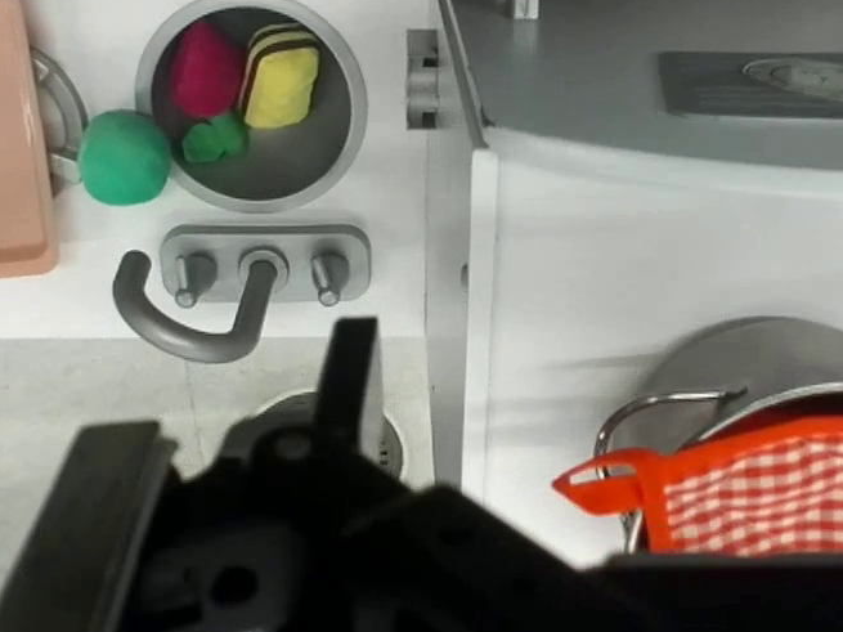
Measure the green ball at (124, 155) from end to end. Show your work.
True size ≈ 6.5 cm
Opposite edges: (124, 111), (124, 205)
Size in the image = 205 - 111 = 94 px
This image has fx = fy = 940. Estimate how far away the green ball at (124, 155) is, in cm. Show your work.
Distance = focal length * true size / size in the image = 940 * 6.5 / 94 = 65.0 cm
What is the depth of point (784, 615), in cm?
8.6
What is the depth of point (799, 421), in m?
0.28
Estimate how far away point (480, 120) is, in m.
0.30
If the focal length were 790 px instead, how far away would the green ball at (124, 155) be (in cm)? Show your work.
Distance = focal length * true size / size in the image = 790 * 6.5 / 94 = 54.6 cm
